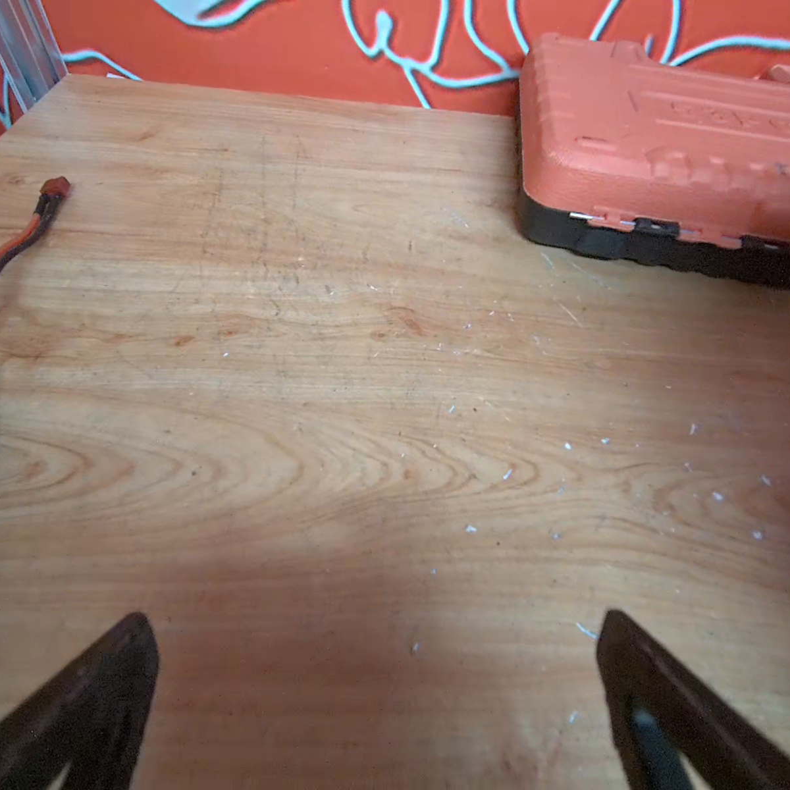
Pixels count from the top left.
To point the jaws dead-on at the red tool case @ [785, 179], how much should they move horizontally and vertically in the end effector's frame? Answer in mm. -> Shift 221 mm to the right and 73 mm up.
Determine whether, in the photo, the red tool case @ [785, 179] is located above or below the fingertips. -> The red tool case @ [785, 179] appears above the fingertips in the photo.
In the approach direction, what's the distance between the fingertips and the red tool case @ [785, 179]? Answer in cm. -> Approx. 19 cm.
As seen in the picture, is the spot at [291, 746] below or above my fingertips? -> In the picture, the spot at [291, 746] is below the fingertips.
